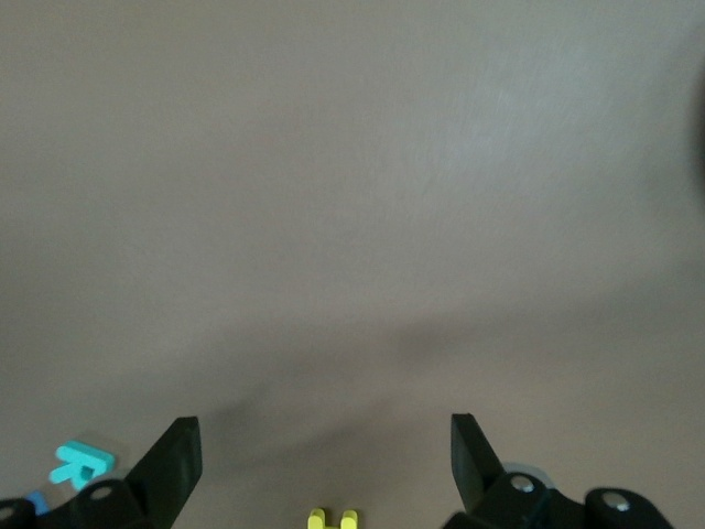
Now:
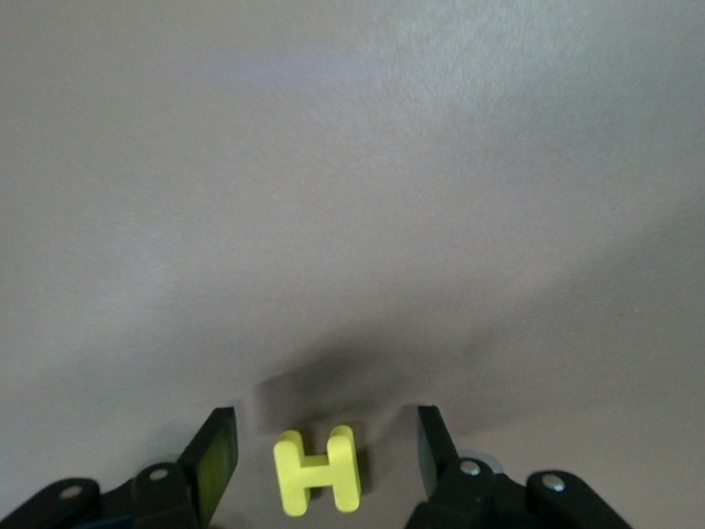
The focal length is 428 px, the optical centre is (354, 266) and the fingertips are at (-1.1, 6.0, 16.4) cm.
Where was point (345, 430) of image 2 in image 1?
[353, 514]
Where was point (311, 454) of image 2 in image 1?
[328, 524]
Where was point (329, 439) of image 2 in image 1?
[342, 519]
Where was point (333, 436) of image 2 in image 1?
[344, 518]
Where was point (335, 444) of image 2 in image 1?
[346, 522]
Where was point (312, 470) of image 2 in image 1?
out of view
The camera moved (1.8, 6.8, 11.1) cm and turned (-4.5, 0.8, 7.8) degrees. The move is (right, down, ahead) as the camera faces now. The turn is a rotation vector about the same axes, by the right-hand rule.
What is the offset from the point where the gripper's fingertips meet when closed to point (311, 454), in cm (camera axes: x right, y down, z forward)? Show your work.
Same point in image 1: (328, 524)
Lens distortion: small
With the camera's turn undone = (328, 524) rotated by (4.5, -0.8, -7.8) degrees = (355, 482)
Parallax in x = 355 - 311 = 44 px
Pixels from centre = 355 - 354 = 1 px
Depth = (focal length * move right - pixels from centre * move ahead) / parallax = (428 * 1.8 - 1 * 11.1) / 44 = (770.4 - 11.1) / 44 = 759.3 / 44 = 17.3 cm
Right of the camera = (x - centre x) * depth / focal length = (311 - 354) * 17.3 / 428 = -1.7 cm
Down from the camera = (y - centre y) * depth / focal length = (454 - 266) * 17.3 / 428 = 7.6 cm
From the fingertips = (right, down, depth) - fingertips = (-1.7, 7.6, 17.3) - (-1.1, 6.0, 16.4) = (-0.6, 1.6, 0.9) cm
Between the fingers? maybe
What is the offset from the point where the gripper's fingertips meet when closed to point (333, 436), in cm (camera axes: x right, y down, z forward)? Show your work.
Same point in image 1: (344, 518)
Lens distortion: small
With the camera's turn undone = (344, 518) rotated by (4.5, -0.8, -7.8) degrees = (369, 474)
Parallax in y = 474 - 436 = 38 px
Pixels from centre = 474 - 266 = 208 px
Depth = (focal length * move down - pixels from centre * move ahead) / parallax = (428 * 6.8 - 208 * 11.1) / 38 = (2910.4 - 2308.8) / 38 = 601.6 / 38 = 15.8 cm
Right of the camera = (x - centre x) * depth / focal length = (333 - 354) * 15.8 / 428 = -0.8 cm
Down from the camera = (y - centre y) * depth / focal length = (436 - 266) * 15.8 / 428 = 6.3 cm
From the fingertips = (right, down, depth) - fingertips = (-0.8, 6.3, 15.8) - (-1.1, 6.0, 16.4) = (0.3, 0.3, -0.6) cm
Between the fingers? yes
